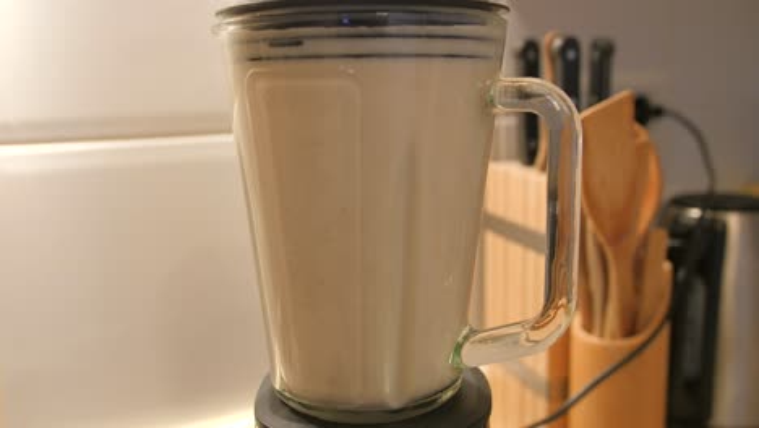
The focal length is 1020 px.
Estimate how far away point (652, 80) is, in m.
0.921
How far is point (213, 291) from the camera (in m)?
0.717
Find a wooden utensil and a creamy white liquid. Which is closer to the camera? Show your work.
Wooden utensil: pixel (613, 201), depth ≈ 69.5 cm
Creamy white liquid: pixel (365, 213), depth ≈ 52.0 cm
Depths: 52.0 < 69.5
Closer to the camera: creamy white liquid
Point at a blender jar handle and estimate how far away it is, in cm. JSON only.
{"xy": [555, 227], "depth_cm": 55.2}
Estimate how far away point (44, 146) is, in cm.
65.3
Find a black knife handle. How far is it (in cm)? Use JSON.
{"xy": [529, 119], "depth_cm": 79.7}
